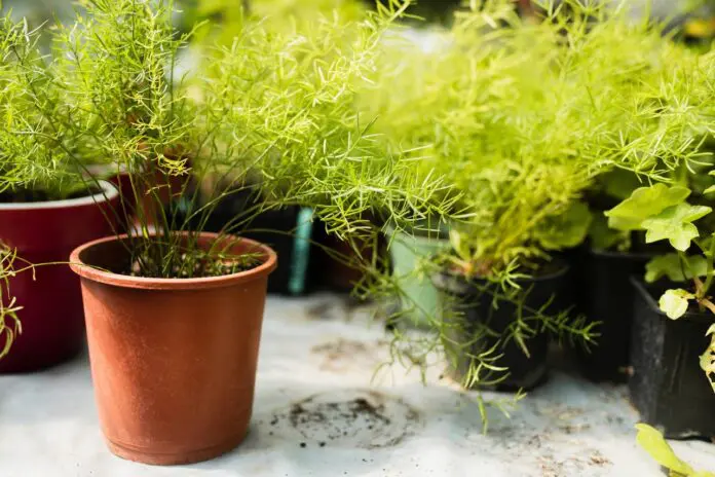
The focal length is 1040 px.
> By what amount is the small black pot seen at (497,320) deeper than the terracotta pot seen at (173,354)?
0.130 m.
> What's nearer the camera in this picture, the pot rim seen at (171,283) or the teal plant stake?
The pot rim.
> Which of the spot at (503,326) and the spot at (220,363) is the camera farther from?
The spot at (503,326).
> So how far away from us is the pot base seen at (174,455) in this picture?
0.678 m.
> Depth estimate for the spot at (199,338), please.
0.664 m.
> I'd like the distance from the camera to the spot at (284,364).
0.850 m.
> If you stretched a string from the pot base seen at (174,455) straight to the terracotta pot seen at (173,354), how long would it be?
0.070 m.
